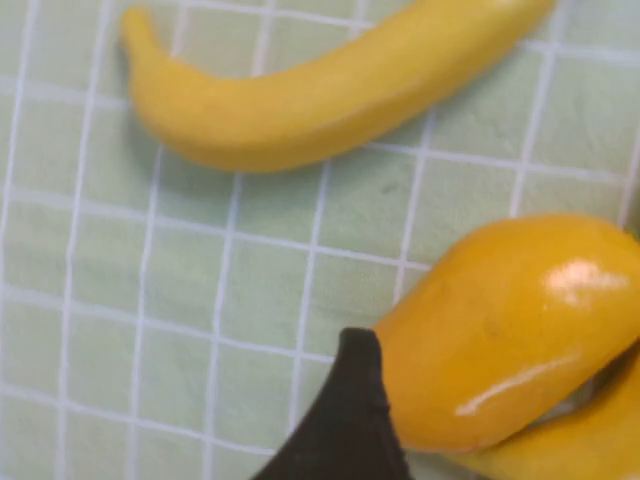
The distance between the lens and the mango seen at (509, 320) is 19.5 centimeters.
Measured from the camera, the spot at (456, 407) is 20.3 centimeters away.
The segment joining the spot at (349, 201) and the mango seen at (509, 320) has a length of 9.2 centimeters.
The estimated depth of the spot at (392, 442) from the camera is 7.3 centimeters.
